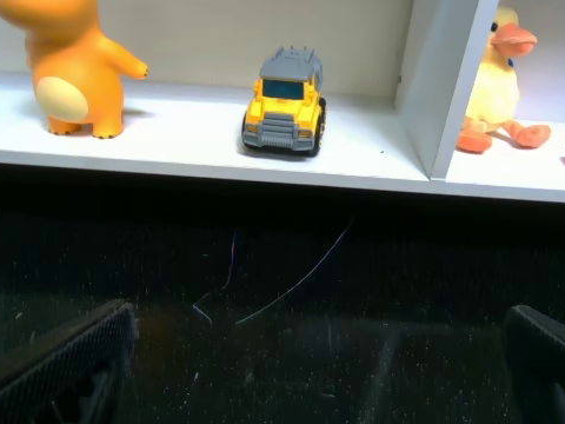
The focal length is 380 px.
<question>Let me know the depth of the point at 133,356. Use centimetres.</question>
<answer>26 centimetres.</answer>
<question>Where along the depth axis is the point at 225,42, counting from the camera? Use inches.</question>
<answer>17 inches.</answer>
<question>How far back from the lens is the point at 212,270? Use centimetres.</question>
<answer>33 centimetres.</answer>
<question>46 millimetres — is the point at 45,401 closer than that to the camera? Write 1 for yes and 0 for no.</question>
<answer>0</answer>
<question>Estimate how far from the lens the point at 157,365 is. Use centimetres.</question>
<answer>25 centimetres.</answer>
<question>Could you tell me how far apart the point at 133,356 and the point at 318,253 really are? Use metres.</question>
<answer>0.17 metres.</answer>
